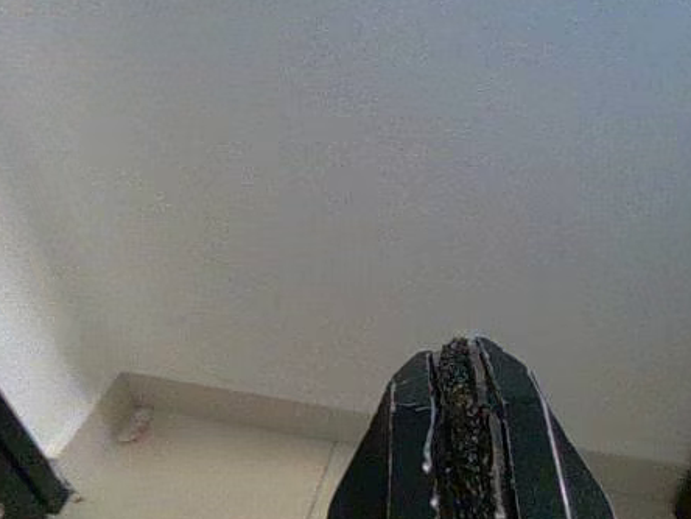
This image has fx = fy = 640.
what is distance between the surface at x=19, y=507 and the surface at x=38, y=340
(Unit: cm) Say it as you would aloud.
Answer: Twenty-four centimetres
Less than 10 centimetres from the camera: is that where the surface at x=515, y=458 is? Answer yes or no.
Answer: Yes
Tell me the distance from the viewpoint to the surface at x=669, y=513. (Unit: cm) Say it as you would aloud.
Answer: Ninety-one centimetres
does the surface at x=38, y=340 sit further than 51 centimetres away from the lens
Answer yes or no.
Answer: Yes
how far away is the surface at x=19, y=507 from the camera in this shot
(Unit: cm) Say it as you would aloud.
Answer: Ninety-four centimetres
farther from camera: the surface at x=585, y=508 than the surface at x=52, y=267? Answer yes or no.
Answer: No
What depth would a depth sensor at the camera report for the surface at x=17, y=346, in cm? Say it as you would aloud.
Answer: Ninety-one centimetres
